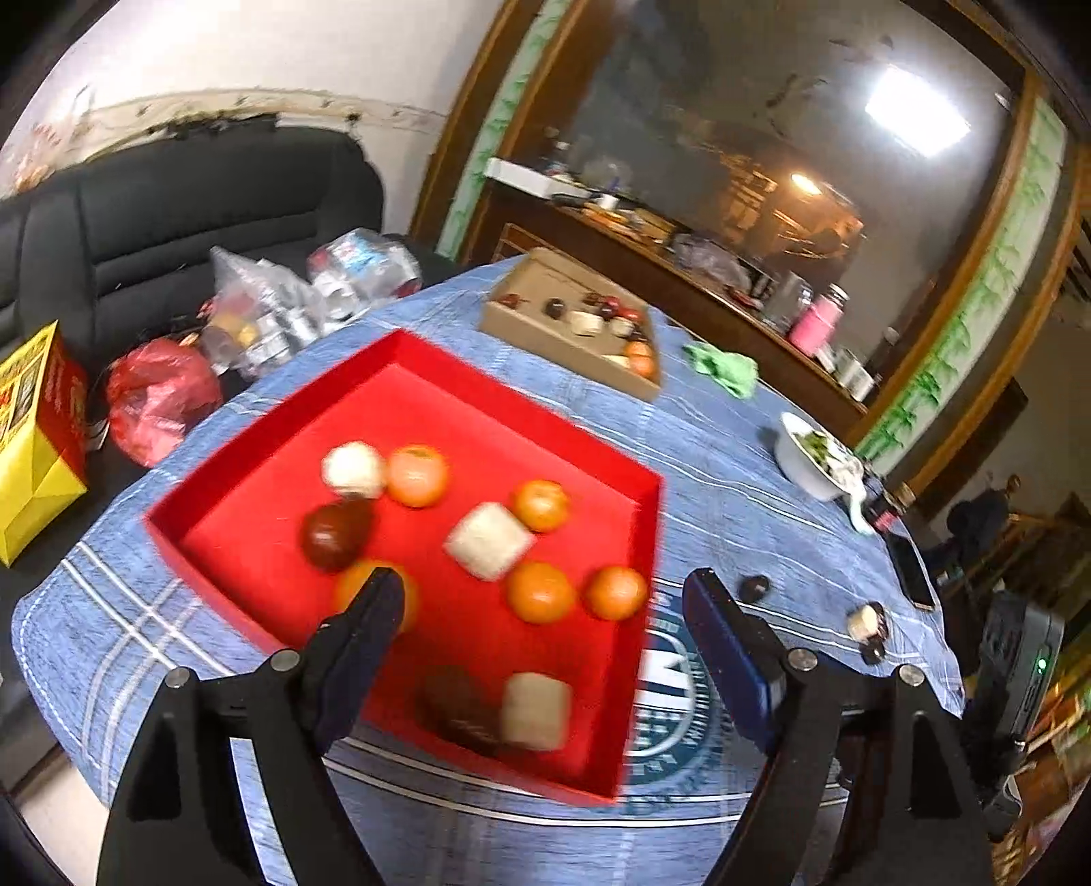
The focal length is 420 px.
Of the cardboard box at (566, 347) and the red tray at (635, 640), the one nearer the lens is the red tray.
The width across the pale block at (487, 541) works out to 3.8 cm.
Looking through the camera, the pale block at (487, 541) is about 20.7 cm away.
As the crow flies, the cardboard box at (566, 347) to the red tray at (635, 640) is 28.9 cm.
